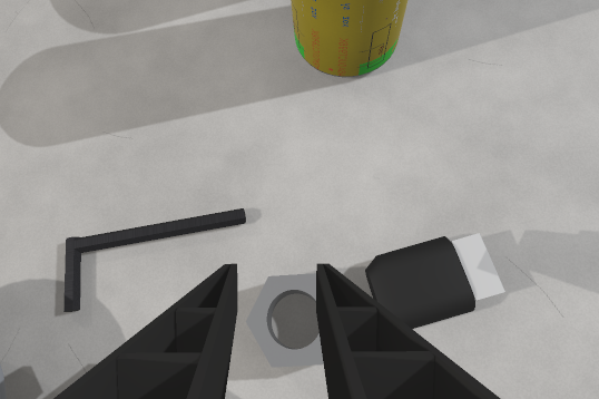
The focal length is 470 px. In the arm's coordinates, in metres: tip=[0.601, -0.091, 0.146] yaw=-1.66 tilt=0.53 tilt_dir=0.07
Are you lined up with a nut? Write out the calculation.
Nut: pixel (264, 320)
Where the gripper would land: (295, 307)
Gap right in the image: about -0.011 m
Gap up in the image: about -0.005 m
Image right, in the arm's axes = (cos(yaw), sin(yaw)) = (cos(-1.66), sin(-1.66)) = (-0.089, -0.996)
Image up, in the arm's axes = (-sin(yaw), cos(yaw)) = (0.996, -0.089)
Move = gap right * image right + gap up * image up = -0.011 * (-0.089, -0.996) + (-0.005) * (0.996, -0.089) = (-0.004, 0.011) m
Target = tip + move = (0.601, -0.091) + (-0.004, 0.011) = (0.597, -0.080) m
Distance to move = sqrt((-0.004)^2 + 0.011^2) = 0.012 m
Lined up (within 0.02 m)? 0.012 < 0.02, so yes
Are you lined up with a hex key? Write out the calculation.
Hex key: pixel (134, 237)
Where the gripper would land: (295, 307)
Gap right in the image: about -0.070 m
Gap up in the image: about 0.030 m
Image right, in the arm's axes = (cos(yaw), sin(yaw)) = (cos(-1.66), sin(-1.66)) = (-0.089, -0.996)
Image up, in the arm's axes = (-sin(yaw), cos(yaw)) = (0.996, -0.089)
Move = gap right * image right + gap up * image up = -0.070 * (-0.089, -0.996) + 0.030 * (0.996, -0.089) = (0.036, 0.067) m
Target = tip + move = (0.601, -0.091) + (0.036, 0.067) = (0.637, -0.024) m
Distance to move = sqrt(0.036^2 + 0.067^2) = 0.076 m
Lined up (within 0.02 m)? 0.076 >= 0.02, so no
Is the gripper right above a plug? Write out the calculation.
Plug: pixel (433, 279)
Where the gripper would land: (295, 307)
Gap right in the image: about 0.054 m
Gap up in the image: about 0.009 m
Image right, in the arm's axes = (cos(yaw), sin(yaw)) = (cos(-1.66), sin(-1.66)) = (-0.089, -0.996)
Image up, in the arm's axes = (-sin(yaw), cos(yaw)) = (0.996, -0.089)
Move = gap right * image right + gap up * image up = 0.054 * (-0.089, -0.996) + 0.009 * (0.996, -0.089) = (0.004, -0.055) m
Target = tip + move = (0.601, -0.091) + (0.004, -0.055) = (0.605, -0.146) m
Distance to move = sqrt(0.004^2 + (-0.055)^2) = 0.055 m
Lined up (within 0.02 m)? 0.055 >= 0.02, so no
